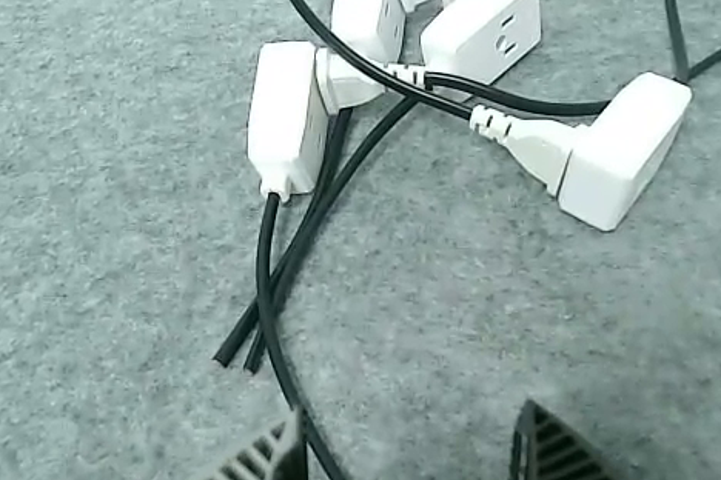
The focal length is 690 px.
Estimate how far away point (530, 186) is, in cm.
24.5
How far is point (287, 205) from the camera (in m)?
0.256
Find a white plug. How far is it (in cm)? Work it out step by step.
Location: (287, 114)
Opposite edges: (283, 199), (293, 42)
Size in pixels = √((293 − 283)² + (199 − 42)²) = 157 px
True size ≈ 5.7 cm
Depth = focal length × true size / size in pixels = 690 × 5.7 / 157 = 25.1 cm
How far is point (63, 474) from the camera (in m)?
0.207
